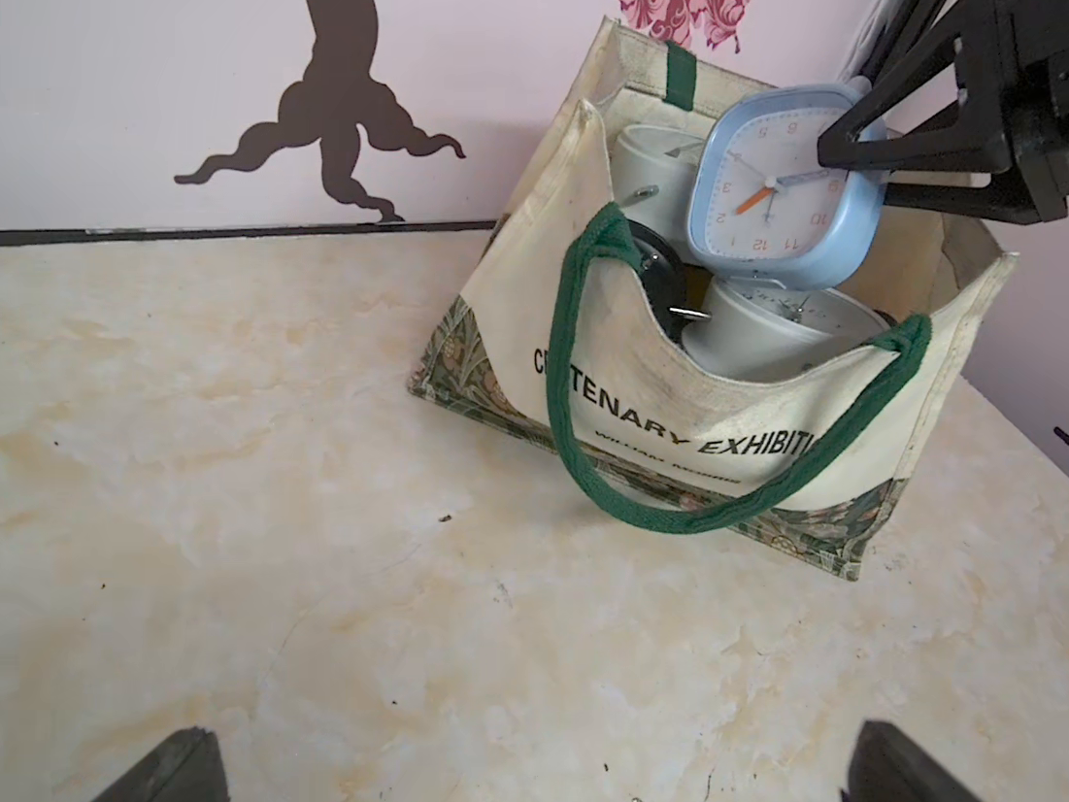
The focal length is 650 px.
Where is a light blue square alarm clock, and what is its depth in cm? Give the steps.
Location: (785, 217)
Edges: (774, 286), (803, 86)
Span in the image = sqrt((803 - 774)^2 + (286 - 86)^2) = 202 px
Physical span ≈ 9.8 cm
Depth = focal length * physical span / span in the image = 650 * 9.8 / 202 = 31.5 cm
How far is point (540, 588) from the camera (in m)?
0.390
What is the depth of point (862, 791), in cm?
8.7
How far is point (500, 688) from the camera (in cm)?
34.5
